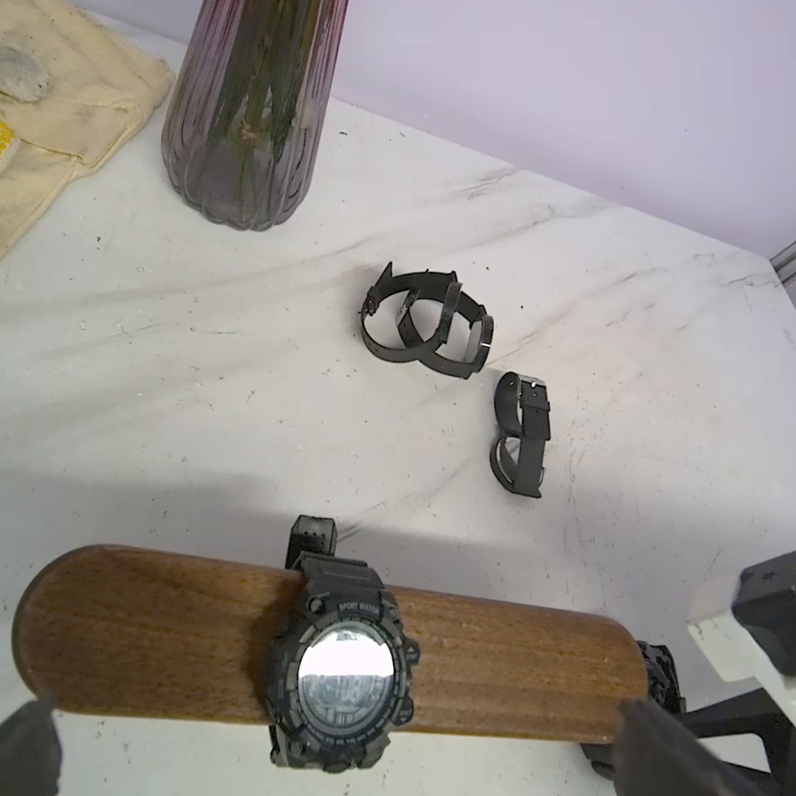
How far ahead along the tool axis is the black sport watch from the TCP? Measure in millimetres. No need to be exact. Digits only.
68
